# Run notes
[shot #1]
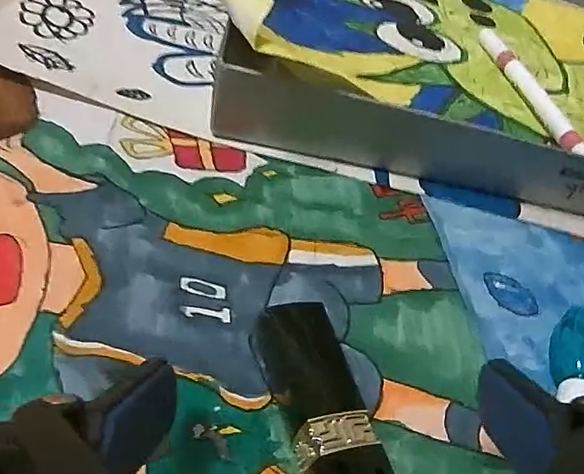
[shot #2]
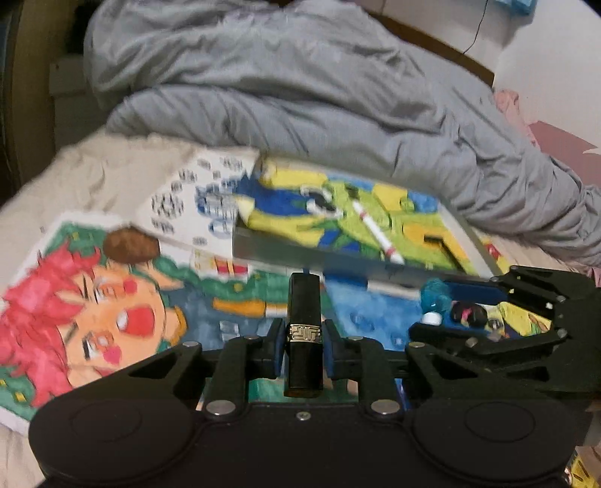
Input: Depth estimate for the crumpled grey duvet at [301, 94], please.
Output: Around 460 millimetres.
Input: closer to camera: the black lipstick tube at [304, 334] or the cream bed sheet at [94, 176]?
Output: The black lipstick tube.
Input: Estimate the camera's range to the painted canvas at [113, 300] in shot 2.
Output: Around 195 millimetres.
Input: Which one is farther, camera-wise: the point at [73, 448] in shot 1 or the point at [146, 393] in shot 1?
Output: The point at [146, 393] in shot 1.
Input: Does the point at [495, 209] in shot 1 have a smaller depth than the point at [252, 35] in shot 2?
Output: Yes.
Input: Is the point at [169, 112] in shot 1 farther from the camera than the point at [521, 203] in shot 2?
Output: No.
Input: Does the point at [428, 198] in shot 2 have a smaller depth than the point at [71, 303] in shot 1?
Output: No.
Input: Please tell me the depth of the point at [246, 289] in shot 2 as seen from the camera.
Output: Around 253 millimetres.
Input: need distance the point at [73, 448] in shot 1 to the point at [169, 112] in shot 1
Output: Around 211 millimetres.
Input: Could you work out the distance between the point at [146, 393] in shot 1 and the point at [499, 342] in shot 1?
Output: Around 143 millimetres.
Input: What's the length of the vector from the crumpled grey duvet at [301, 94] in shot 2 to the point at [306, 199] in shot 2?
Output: Around 226 millimetres.
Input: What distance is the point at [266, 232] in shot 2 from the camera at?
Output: Around 260 millimetres.
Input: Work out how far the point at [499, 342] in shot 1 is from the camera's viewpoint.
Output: Around 223 millimetres.
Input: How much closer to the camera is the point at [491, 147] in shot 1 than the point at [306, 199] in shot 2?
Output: 147 millimetres.
